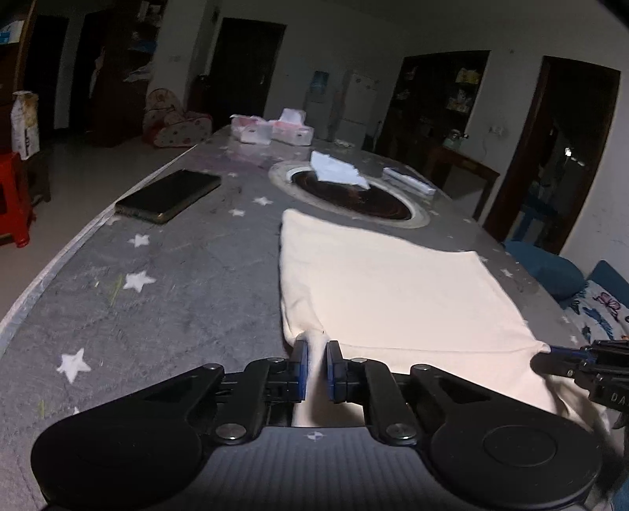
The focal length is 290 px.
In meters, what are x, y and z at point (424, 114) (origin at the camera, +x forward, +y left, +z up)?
(3.465, -1.524, 2.289)

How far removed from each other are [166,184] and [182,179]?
0.031m

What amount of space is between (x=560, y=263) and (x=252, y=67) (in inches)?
188.52

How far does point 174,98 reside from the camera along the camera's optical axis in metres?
3.085

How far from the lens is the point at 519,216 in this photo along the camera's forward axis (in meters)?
2.500

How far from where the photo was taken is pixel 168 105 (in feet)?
10.214

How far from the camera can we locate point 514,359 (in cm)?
20.7

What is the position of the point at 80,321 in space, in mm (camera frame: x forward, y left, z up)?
(151, 163, -31)

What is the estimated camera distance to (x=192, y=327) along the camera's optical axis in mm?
183

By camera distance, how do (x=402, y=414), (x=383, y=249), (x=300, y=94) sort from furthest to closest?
(x=300, y=94) → (x=383, y=249) → (x=402, y=414)

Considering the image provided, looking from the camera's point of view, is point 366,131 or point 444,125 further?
point 366,131

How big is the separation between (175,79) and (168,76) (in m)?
0.119

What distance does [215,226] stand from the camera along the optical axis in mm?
300

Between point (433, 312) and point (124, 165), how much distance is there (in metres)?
2.957

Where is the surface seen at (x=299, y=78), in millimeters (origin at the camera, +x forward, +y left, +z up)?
(3963, 274, 3229)

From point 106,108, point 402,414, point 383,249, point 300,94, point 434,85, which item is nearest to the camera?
point 402,414

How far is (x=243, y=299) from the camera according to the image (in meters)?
0.219

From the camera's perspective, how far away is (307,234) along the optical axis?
0.308 meters

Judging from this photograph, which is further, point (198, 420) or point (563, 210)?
point (563, 210)

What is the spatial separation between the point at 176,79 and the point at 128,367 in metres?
4.321

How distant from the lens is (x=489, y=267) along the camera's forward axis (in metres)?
0.417

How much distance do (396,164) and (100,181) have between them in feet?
7.499

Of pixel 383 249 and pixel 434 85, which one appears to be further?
pixel 434 85
